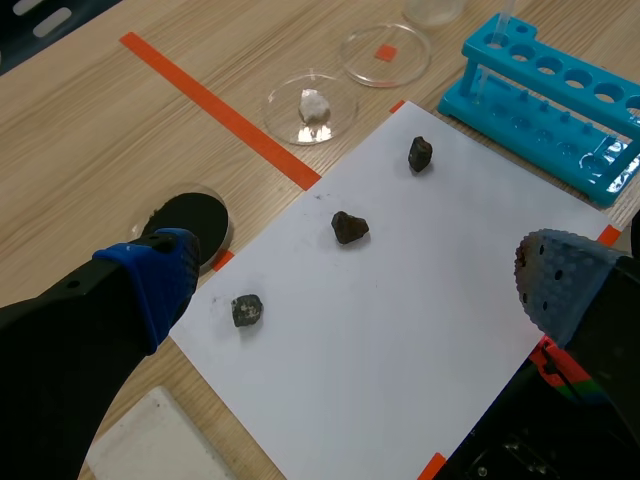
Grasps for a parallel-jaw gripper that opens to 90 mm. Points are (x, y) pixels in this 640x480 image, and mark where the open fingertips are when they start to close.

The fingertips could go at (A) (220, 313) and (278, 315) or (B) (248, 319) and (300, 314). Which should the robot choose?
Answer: A

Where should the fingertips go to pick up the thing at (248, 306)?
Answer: [[224, 316], [275, 311]]

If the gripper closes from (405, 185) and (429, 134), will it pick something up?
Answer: Yes

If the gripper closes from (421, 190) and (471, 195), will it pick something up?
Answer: No

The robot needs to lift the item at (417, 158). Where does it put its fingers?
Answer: [[395, 156], [443, 163]]

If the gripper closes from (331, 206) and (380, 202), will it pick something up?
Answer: No

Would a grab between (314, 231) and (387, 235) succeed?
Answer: Yes

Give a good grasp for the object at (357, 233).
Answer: [[343, 260], [353, 207]]

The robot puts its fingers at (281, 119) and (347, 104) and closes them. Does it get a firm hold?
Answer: Yes

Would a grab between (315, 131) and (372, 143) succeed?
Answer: No

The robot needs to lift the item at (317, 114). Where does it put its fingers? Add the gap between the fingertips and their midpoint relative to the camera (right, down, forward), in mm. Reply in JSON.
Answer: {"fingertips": [[288, 114], [339, 105]], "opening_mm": 49, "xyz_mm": [-9, -132, 375]}

